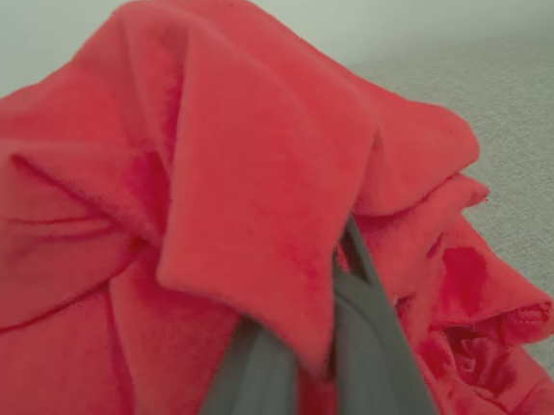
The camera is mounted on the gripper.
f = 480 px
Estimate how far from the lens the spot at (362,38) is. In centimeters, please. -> 50.6 cm
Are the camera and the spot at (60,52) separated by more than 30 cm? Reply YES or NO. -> YES
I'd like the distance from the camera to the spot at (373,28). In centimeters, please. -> 50.1 cm
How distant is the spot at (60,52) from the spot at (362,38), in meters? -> 0.302 m
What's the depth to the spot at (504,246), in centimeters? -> 22.4 cm
